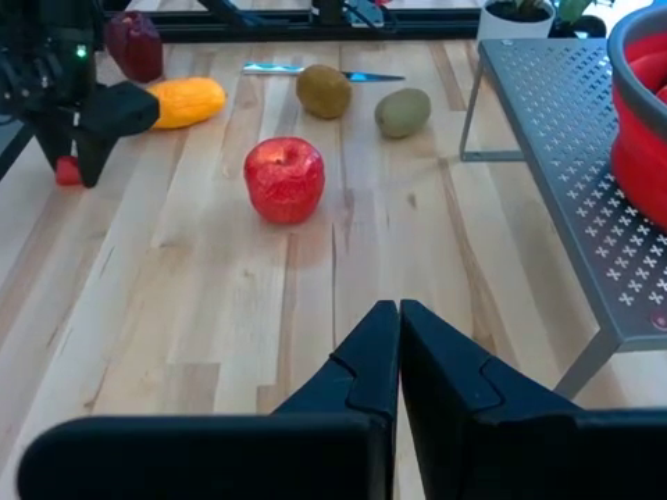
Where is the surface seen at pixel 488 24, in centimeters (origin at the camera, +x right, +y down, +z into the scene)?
(20.7, -30.1, 58.6)

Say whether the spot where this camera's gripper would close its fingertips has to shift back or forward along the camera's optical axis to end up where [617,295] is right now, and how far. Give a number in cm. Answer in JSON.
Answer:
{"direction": "forward", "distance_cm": 11.6}

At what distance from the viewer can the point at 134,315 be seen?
1.280 ft

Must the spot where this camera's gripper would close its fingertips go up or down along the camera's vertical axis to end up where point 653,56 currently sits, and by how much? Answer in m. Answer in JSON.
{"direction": "up", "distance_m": 0.144}

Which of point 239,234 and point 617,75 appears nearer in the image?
point 617,75

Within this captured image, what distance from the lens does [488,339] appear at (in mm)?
360

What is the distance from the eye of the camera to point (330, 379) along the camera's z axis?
0.068 meters

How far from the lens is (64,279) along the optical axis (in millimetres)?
418

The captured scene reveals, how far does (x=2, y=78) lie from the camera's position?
394mm

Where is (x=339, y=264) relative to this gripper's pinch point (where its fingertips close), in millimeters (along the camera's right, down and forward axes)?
(-12, -5, 309)

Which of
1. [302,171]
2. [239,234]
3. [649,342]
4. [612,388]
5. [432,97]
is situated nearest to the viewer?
[649,342]

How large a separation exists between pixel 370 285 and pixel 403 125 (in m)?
0.218

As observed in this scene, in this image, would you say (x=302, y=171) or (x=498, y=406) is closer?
(x=498, y=406)

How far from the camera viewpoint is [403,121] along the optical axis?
518mm

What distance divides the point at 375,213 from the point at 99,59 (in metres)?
0.511

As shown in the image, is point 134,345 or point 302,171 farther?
point 302,171

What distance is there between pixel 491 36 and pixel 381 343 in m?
0.625

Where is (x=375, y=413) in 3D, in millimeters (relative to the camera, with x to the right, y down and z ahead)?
(6, 21, 58)

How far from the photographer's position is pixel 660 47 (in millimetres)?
276

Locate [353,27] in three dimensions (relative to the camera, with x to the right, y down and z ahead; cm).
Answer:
(3.2, -34.4, 69.3)

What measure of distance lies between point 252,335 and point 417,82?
16.93 inches

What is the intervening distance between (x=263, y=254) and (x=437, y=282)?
0.531ft

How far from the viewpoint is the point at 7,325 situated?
389 millimetres

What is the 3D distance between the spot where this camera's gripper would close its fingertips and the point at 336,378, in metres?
0.044

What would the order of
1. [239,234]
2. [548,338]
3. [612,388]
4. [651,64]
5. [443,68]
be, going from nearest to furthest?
[651,64]
[612,388]
[548,338]
[239,234]
[443,68]

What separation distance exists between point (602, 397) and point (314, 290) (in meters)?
0.241

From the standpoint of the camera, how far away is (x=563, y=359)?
0.345 m
